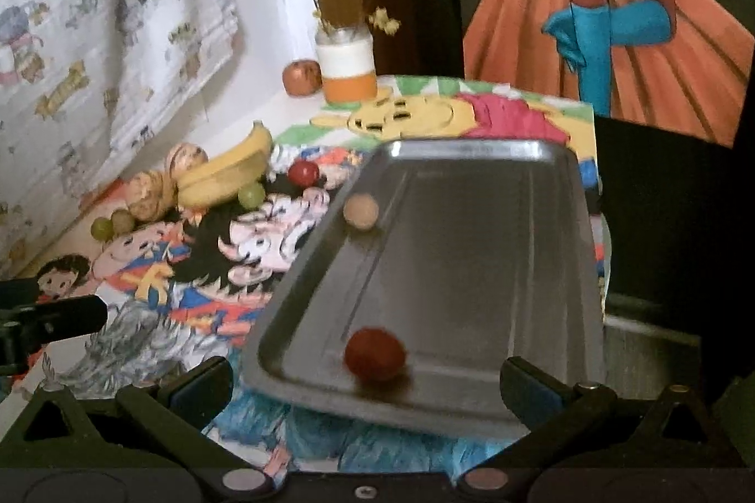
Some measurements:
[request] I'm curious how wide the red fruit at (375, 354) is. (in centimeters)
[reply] 3.3
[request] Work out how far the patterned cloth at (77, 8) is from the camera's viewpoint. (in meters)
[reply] 0.283
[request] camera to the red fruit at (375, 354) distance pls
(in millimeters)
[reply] 210
